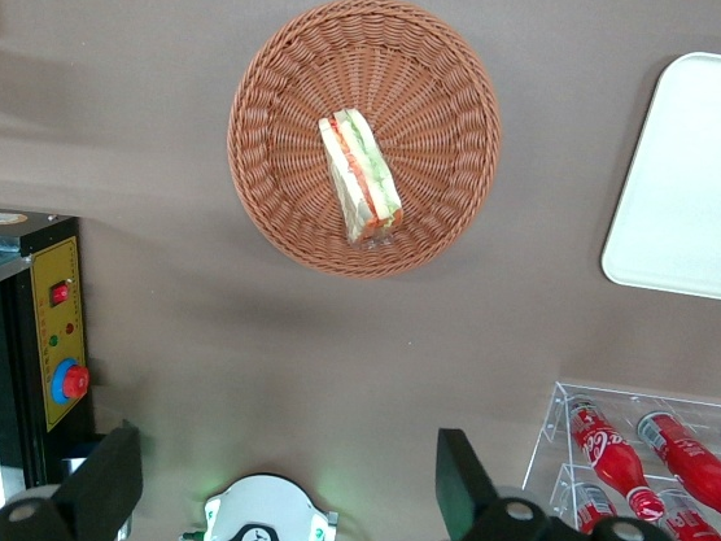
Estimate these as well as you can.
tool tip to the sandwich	37.0 cm
